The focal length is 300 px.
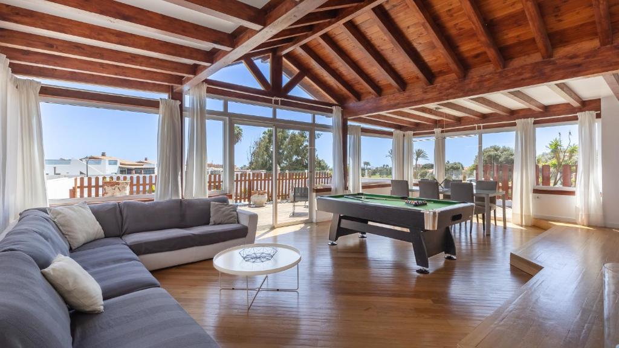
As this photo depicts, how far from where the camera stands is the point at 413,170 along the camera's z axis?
898cm

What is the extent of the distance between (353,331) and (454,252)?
7.84 ft

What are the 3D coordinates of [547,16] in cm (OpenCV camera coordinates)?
(289, -191, 360)

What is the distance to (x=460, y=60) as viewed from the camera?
4.62 m

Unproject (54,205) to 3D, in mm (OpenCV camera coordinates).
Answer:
(-3541, 433, 4129)

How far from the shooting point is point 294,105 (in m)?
6.28

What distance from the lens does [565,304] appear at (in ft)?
7.89

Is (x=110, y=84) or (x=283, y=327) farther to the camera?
(x=110, y=84)

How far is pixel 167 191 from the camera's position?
4.64 metres

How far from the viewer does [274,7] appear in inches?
111

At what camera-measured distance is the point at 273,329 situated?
232 cm

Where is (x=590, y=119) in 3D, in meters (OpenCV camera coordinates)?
(5.53, -1.07, 5.85)

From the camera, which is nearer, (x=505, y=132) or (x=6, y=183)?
(x=6, y=183)

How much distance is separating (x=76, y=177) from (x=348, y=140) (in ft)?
17.3

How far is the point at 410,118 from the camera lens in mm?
7805

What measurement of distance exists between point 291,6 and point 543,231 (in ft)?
20.4

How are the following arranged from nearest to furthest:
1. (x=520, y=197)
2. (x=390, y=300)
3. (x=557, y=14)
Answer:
1. (x=390, y=300)
2. (x=557, y=14)
3. (x=520, y=197)

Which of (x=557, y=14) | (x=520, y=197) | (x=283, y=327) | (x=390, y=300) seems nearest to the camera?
(x=283, y=327)

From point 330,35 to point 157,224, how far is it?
13.3 feet

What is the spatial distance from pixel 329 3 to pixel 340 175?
12.1ft

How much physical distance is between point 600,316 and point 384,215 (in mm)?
2118

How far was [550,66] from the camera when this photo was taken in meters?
3.86

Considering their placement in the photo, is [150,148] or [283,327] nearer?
[283,327]
